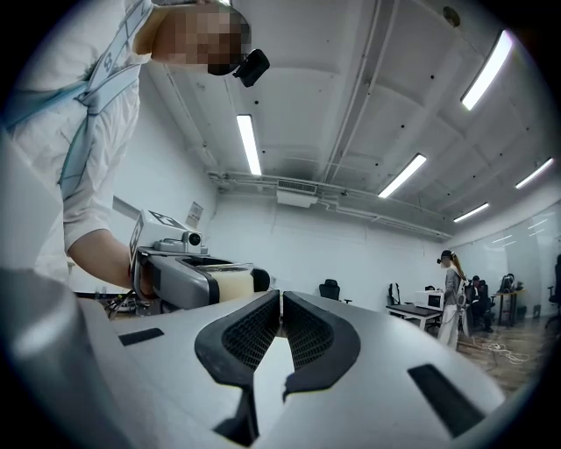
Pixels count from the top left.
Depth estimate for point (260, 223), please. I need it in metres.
about 3.41 meters
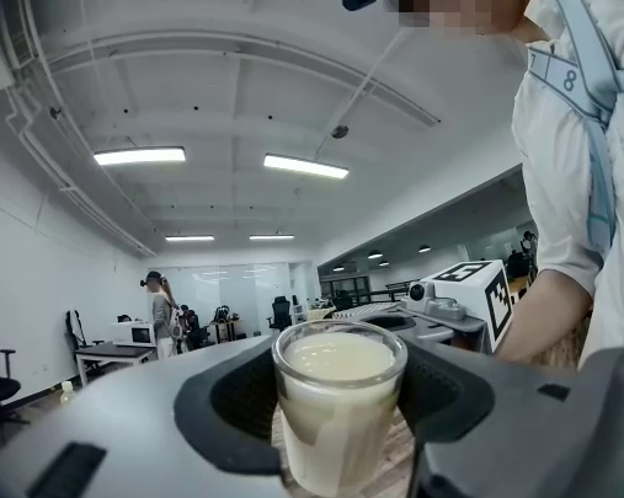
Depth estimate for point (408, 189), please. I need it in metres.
about 3.05 meters
